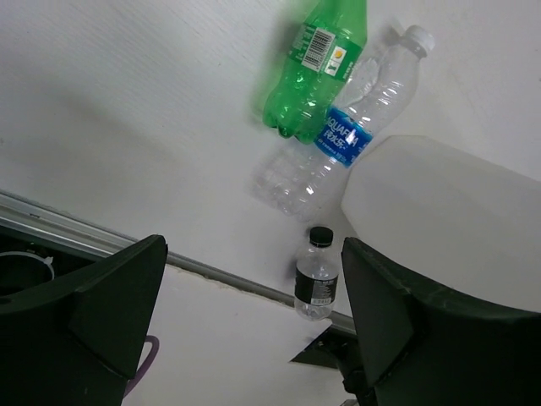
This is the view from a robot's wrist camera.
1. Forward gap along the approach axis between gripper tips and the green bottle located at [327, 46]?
About 19.4cm.
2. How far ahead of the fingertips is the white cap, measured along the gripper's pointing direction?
About 24.4cm.
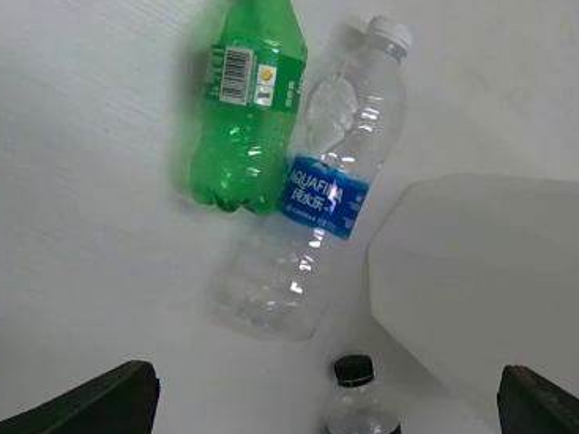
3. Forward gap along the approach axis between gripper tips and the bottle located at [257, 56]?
About 25.4cm.
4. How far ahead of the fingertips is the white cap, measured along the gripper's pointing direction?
About 31.9cm.
